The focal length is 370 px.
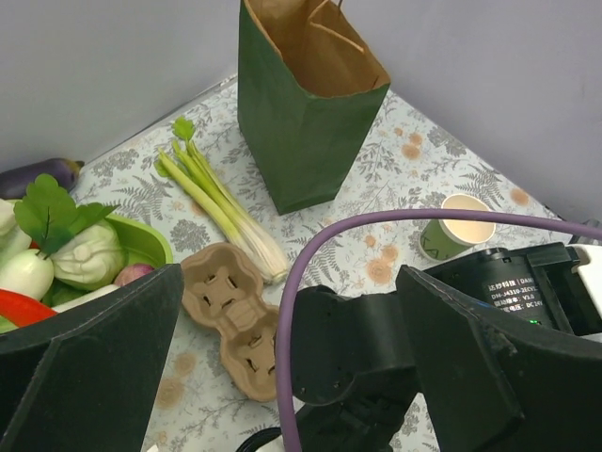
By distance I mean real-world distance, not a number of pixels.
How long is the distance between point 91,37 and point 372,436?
0.58 m

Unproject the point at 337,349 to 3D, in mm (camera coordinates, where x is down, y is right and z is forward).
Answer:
(58, 21, 179)

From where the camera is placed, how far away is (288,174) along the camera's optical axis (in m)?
0.53

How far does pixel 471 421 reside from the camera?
0.09 m

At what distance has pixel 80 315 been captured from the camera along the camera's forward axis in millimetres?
90

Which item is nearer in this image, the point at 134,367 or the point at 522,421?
the point at 522,421

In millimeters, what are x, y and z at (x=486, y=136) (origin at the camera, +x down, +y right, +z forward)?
(-199, 412, 781)

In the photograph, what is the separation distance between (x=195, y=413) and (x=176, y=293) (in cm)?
40.9

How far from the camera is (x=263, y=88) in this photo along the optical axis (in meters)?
0.50

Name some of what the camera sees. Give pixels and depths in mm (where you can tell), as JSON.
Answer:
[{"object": "tall dark green paper bag", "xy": [307, 123], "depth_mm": 438}, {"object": "small dark green paper cup", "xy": [458, 226]}, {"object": "brown moulded cardboard cup carrier", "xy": [235, 320], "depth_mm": 472}]

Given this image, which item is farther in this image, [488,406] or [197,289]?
[197,289]

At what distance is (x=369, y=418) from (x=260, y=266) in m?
0.33

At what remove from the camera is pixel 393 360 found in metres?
0.17

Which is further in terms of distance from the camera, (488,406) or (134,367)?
(134,367)

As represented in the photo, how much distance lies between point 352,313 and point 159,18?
0.57 metres

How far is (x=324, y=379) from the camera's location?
7.13 inches

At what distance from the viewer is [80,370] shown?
0.259ft

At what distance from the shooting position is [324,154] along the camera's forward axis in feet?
1.68
